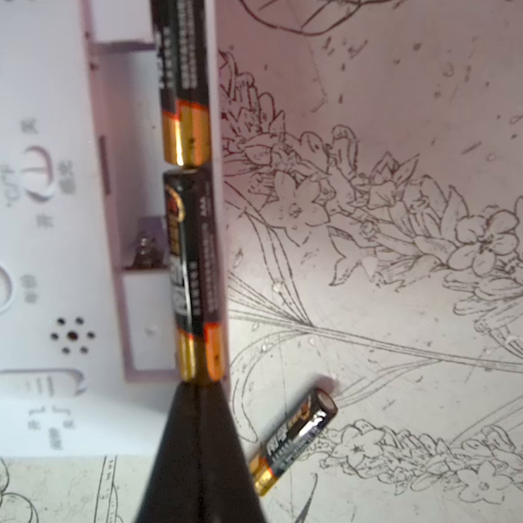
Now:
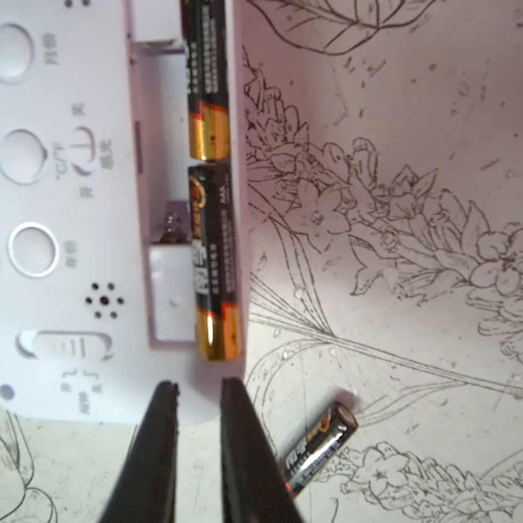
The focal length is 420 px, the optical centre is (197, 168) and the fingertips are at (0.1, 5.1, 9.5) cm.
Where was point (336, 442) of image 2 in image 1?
[315, 427]
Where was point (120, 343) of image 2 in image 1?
[93, 377]
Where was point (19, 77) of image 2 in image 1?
out of view
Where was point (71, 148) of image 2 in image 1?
[23, 172]
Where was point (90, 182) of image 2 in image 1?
[49, 210]
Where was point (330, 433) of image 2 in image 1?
[310, 420]
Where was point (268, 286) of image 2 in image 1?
[245, 282]
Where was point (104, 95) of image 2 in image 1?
[60, 108]
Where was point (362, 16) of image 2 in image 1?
out of view
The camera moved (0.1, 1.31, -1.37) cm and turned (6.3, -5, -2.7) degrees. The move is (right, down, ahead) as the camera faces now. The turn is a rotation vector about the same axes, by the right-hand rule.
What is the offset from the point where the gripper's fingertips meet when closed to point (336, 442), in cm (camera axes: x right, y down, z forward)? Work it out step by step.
In image 1: (315, 427)
Lens distortion: small
With the camera's turn undone = (315, 427) rotated by (-6.3, 5, 2.7) degrees = (352, 512)
Parallax in y = 512 − 442 = 70 px
Pixels from centre = 512 − 168 = 344 px
Depth = (focal length × move down − pixels from centre × move ahead) ÷ parallax = (420 × 1.31 − 344 × (-1.37)) ÷ 70 = (550.2 − (-471.28)) ÷ 70 = 1021.48 ÷ 70 = 14.6 cm
Right of the camera ≈ 4.9 cm
Down from the camera ≈ 8.9 cm
From the fingertips = (right, down, depth) − fingertips = (4.9, 8.9, 14.6) − (0.1, 5.1, 9.5) = (4.8, 3.8, 5.1) cm
Would the fingertips close on that exact spot? no
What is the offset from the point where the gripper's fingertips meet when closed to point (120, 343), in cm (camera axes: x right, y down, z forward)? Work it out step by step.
In image 1: (93, 377)
Lens distortion: small
With the camera's turn undone = (93, 377) rotated by (-6.3, 5, 2.7) degrees = (115, 429)
Parallax in y = 429 − 343 = 86 px
Pixels from centre = 429 − 168 = 261 px
Depth = (focal length × move down − pixels from centre × move ahead) ÷ parallax = (420 × 1.31 − 261 × (-1.37)) ÷ 86 = (550.2 − (-357.57)) ÷ 86 = 907.77 ÷ 86 = 10.6 cm
Right of the camera ≈ -1.9 cm
Down from the camera ≈ 4.1 cm
From the fingertips = (right, down, depth) − fingertips = (-1.9, 4.1, 10.6) − (0.1, 5.1, 9.5) = (-2.0, -1.0, 1.1) cm
Would the fingertips close on that exact spot? maybe
